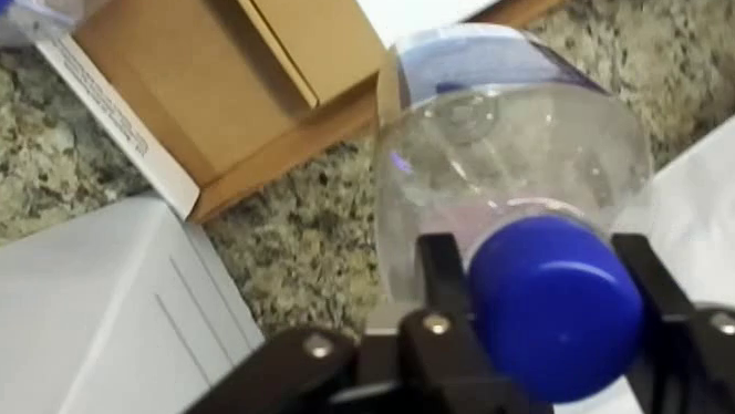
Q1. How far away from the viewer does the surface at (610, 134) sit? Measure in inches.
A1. 7.1

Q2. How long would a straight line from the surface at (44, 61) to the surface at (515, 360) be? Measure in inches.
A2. 15.9

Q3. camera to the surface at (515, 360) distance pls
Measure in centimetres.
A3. 14.3

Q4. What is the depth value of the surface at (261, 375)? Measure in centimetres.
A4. 11.3

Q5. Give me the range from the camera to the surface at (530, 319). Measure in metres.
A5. 0.140

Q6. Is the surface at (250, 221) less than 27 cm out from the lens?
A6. No

